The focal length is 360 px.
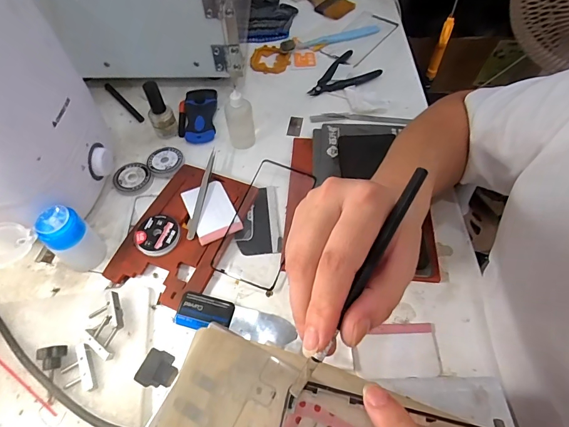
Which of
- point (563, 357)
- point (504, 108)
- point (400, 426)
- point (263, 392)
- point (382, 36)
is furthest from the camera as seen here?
point (382, 36)

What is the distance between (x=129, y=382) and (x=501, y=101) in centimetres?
43.4

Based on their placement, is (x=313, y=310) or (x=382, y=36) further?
(x=382, y=36)

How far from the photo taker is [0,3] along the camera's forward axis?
29.8cm

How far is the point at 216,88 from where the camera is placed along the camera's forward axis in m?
0.559

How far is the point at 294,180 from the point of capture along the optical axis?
452mm

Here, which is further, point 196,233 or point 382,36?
point 382,36

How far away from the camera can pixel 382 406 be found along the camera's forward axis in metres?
0.180

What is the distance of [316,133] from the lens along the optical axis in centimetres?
50.6

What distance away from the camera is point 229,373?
202 mm

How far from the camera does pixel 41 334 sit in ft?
1.165

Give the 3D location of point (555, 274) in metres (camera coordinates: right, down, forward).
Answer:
(0.192, 0.043, 0.257)

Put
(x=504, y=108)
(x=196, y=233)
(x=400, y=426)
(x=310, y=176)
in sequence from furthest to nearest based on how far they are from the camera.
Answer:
(x=310, y=176), (x=196, y=233), (x=504, y=108), (x=400, y=426)

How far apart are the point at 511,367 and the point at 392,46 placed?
1.658 feet

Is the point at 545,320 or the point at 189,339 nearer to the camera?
the point at 545,320

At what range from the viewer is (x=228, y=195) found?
0.439m

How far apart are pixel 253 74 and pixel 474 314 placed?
46.0cm

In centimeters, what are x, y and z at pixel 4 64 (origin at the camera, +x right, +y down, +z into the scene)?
(-23.1, -12.3, 29.9)

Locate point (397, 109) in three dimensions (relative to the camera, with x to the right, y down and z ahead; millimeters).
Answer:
(165, -152, 528)

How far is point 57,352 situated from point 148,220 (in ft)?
0.505

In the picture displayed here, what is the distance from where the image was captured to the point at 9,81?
301mm

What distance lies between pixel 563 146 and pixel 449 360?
0.212 metres

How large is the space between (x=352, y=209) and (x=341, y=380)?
94 millimetres
